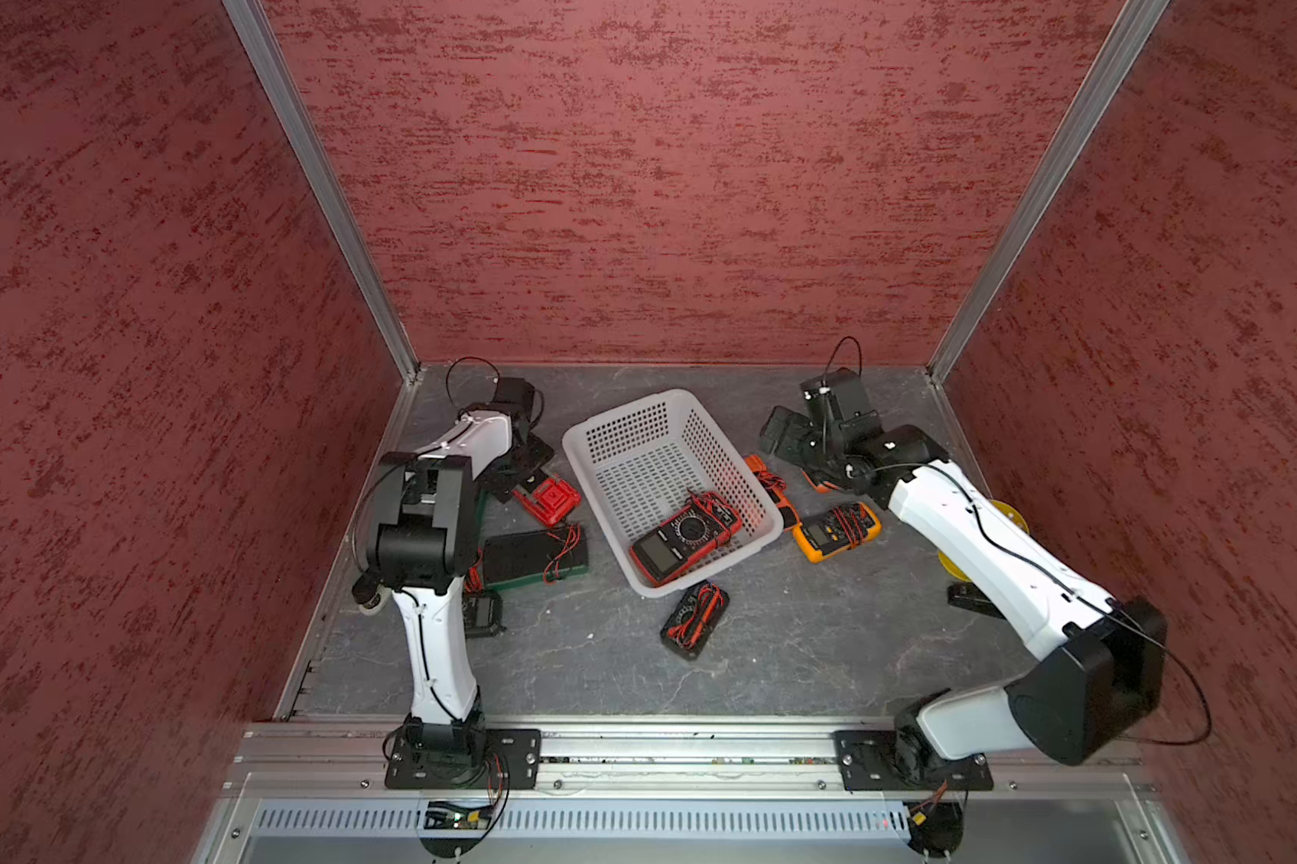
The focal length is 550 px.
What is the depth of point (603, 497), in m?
1.016
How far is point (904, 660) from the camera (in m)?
0.845
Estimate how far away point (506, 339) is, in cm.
122.9
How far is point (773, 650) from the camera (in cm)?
85.2
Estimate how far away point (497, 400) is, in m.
0.855
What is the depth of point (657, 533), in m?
0.932
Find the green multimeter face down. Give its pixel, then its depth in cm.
(561, 549), 91.0 cm
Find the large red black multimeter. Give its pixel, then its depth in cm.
(707, 521), 93.7 cm
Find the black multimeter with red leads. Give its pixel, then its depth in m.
(693, 622), 0.833 m
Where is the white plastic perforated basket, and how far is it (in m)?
(677, 456), 1.072 m
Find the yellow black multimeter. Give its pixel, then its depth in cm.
(820, 536), 93.9 cm
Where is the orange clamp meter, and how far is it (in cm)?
(775, 484), 98.3 cm
